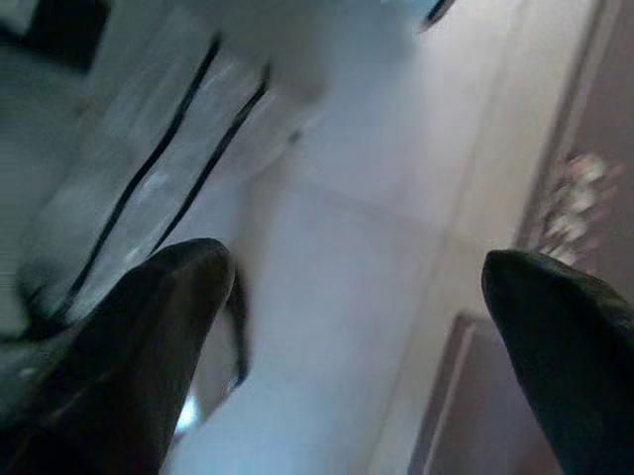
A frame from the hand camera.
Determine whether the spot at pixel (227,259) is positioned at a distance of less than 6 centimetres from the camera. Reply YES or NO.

NO

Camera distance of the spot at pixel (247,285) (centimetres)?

~64 centimetres

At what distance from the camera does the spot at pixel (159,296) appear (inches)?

~3 inches

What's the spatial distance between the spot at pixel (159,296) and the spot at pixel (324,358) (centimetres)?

~63 centimetres

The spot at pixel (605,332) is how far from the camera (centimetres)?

~6 centimetres

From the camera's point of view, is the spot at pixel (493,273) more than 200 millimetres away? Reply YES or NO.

NO

